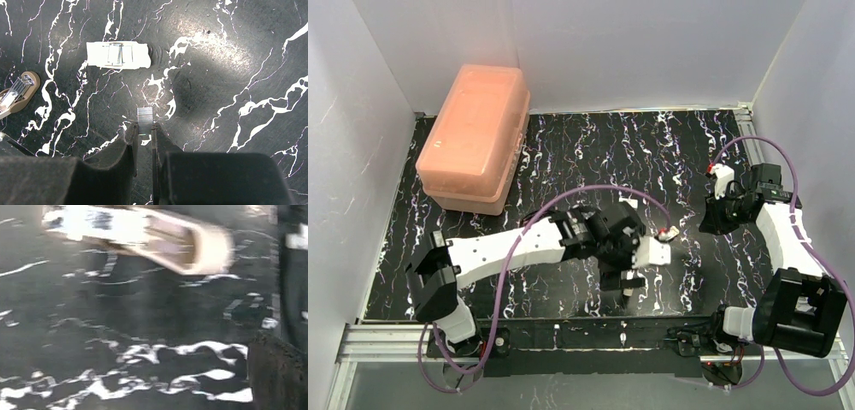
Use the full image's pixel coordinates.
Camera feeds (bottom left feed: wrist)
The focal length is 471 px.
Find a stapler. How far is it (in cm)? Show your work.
Pixel: (138, 228)
Opposite edges: (131, 254), (145, 206)
Span in the image = √((145 - 131)² + (254 - 206)²) = 50 px
Real span ≈ 2.5 cm
Distance from the camera = focal length · real span / span in the image = 471 · 2.5 / 50 = 23.6 cm
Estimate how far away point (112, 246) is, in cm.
26.5
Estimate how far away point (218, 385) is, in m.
0.28
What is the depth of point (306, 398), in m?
0.10
